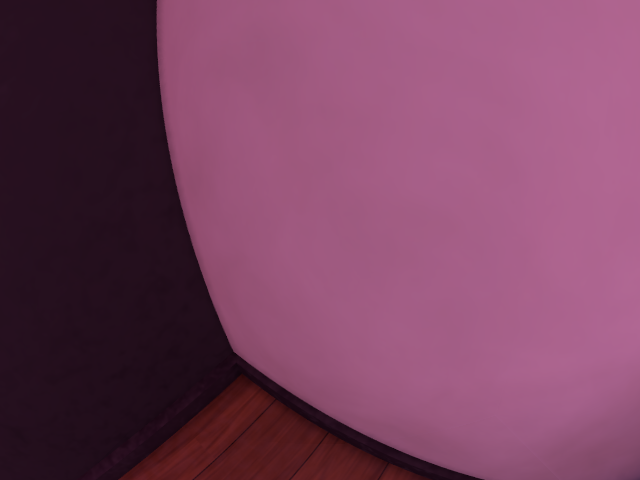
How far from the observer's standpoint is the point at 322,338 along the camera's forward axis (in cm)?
50.2

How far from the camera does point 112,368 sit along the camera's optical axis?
0.508 meters

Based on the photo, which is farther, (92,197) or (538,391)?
(92,197)

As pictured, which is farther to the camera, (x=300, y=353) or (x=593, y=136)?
(x=300, y=353)

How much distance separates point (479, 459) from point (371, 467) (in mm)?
366

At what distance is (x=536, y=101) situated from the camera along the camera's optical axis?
149mm

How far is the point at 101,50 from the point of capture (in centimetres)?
30.1

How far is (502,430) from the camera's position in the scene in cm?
32.4

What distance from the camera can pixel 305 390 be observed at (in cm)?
70.9

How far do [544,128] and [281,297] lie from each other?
507 mm

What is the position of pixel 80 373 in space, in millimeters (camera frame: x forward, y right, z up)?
(417, -643, -358)

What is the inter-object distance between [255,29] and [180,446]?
3.883ft

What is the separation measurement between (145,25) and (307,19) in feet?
1.536

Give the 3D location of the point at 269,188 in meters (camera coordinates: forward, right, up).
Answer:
(0.394, -0.079, 0.080)

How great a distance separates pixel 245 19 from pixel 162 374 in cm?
95.3

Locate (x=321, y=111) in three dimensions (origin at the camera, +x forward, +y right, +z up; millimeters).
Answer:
(283, 2, 153)

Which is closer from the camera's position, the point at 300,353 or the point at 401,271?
the point at 401,271

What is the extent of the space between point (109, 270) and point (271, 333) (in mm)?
446

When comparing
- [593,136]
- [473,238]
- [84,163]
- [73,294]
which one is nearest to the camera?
[593,136]

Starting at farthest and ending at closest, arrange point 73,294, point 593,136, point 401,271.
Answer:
1. point 73,294
2. point 401,271
3. point 593,136

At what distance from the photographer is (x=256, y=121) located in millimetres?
347

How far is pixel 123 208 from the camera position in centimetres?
48.4

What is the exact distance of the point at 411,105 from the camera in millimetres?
223
